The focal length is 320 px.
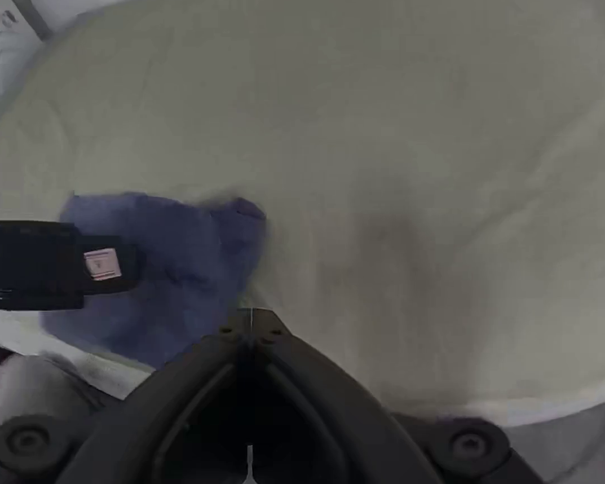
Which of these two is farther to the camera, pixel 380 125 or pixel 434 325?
pixel 380 125

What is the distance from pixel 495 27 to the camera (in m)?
0.345

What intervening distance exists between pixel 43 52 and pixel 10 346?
1.113 metres

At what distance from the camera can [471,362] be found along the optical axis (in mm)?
217

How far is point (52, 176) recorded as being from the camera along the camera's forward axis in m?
0.396

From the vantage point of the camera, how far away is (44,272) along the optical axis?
0.429 feet

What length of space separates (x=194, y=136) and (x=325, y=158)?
16.8cm

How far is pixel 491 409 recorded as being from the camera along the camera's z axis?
0.681 feet

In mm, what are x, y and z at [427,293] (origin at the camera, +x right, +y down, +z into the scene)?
(98, 43, 243)

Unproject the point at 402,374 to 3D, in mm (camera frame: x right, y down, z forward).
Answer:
(76, 100, 225)

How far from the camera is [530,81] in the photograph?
0.297m

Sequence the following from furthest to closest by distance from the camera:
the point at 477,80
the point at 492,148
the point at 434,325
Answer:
1. the point at 477,80
2. the point at 492,148
3. the point at 434,325

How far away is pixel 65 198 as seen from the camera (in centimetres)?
36.4

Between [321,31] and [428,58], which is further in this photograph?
[321,31]

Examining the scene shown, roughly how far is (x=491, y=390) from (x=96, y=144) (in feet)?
1.822

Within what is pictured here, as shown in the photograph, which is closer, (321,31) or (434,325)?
(434,325)

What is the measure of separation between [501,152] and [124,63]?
662mm

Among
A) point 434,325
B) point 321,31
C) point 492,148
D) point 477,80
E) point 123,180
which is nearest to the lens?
point 434,325

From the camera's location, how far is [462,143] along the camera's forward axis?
285mm

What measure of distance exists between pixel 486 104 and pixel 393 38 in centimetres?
17.0

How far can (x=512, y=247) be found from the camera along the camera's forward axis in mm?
238

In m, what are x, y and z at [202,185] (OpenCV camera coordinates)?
(-0.106, -0.058, 0.323)

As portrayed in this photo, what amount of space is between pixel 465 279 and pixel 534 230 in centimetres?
8.1
